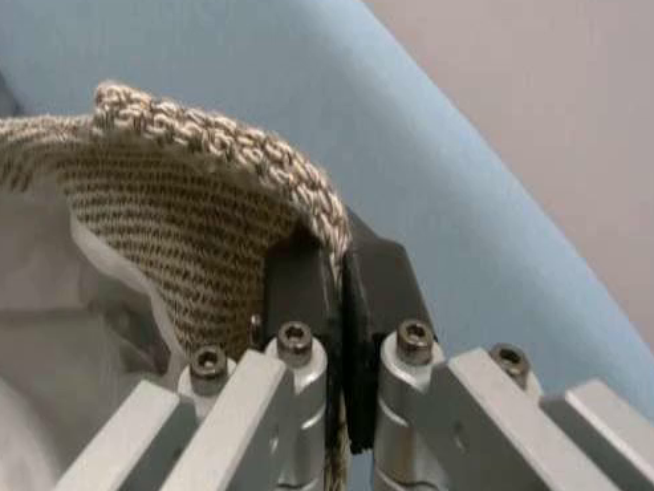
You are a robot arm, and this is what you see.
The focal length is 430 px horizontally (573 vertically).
Could you estimate how far the point at (487, 254) is from the camera?
A: 134.4 inches
B: 68.6 inches
C: 17.9 inches
D: 35.1 inches
Answer:
C
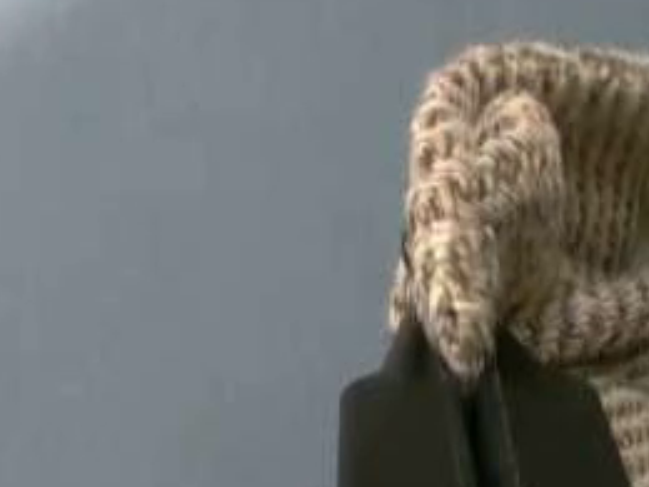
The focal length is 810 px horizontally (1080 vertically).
Could you estimate how far the point at (405, 373) is from the camera?
A: 5.0 inches
B: 2.3 inches
Answer:
A
